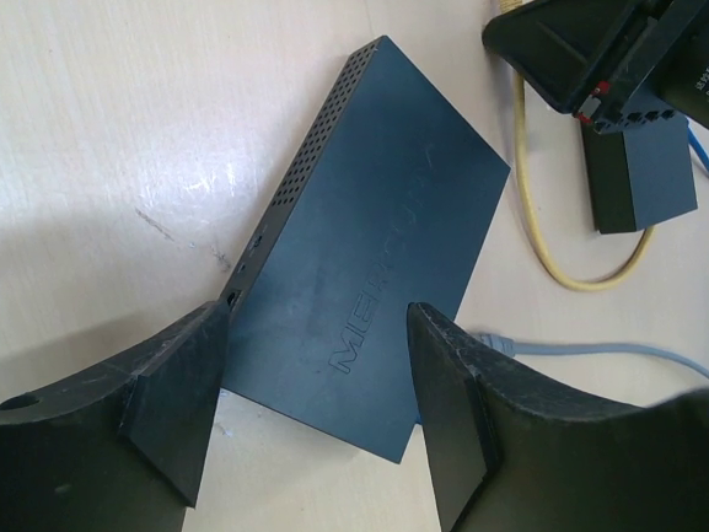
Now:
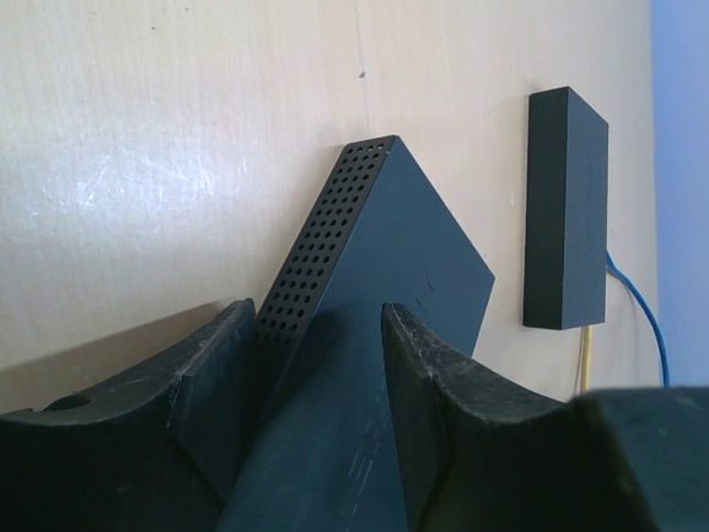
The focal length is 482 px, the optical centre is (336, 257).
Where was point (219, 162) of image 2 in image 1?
[234, 70]
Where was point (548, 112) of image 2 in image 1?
hidden
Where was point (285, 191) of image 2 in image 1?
[295, 92]
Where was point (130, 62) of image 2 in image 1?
out of view
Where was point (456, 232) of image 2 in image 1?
[462, 121]
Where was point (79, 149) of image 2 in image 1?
[126, 62]
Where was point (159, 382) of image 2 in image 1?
on the gripper
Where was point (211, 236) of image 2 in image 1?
[233, 127]
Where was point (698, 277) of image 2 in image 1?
out of view
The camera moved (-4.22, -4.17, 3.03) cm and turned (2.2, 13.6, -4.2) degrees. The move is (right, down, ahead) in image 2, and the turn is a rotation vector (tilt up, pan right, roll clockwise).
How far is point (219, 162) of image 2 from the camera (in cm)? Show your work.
Same point in image 1: (234, 70)
Lens distortion: small
With the camera's turn undone = (234, 70) rotated by (-2.2, -13.6, 4.2) degrees = (123, 65)
Disparity in y = 65 - 162 = -97 px
Pixels from centre = 65 - 257 = -192 px
Depth = (focal length * move down - pixels from centre * move ahead) / disparity = (482 * (-4.17) - (-192) * 3.03) / (-97) = (-2009.94 - (-581.76)) / (-97) = -1428.18 / (-97) = 14.7 cm
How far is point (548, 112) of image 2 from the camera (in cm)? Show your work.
Same point in image 1: hidden, so can't triangulate
Depth ≈ 31.1 cm
